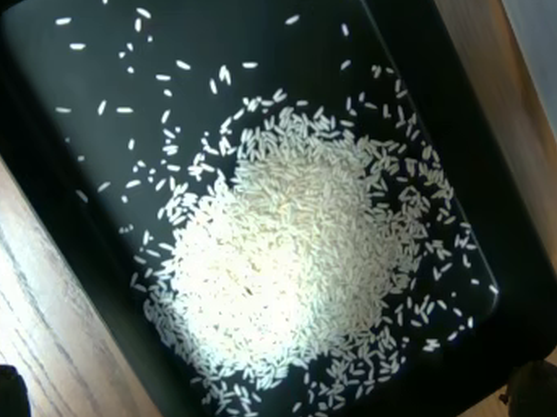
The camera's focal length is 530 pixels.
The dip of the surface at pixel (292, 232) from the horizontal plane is 0°.
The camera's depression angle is 77°.
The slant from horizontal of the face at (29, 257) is 0°.
